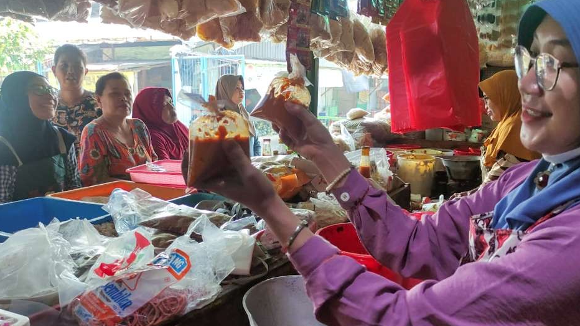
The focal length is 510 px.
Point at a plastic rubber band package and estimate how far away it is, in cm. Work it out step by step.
Location: (153, 286)
Endpoints: (80, 325), (226, 247)
Apparent span = sqrt((226 - 80)^2 + (325 - 247)^2) = 166 px
Actual span ≈ 31.1 cm
Depth = focal length * actual span / apparent span = 510 * 31.1 / 166 = 95.5 cm
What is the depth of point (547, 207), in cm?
71.9
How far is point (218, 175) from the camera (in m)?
0.775
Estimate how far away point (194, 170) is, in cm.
75.9
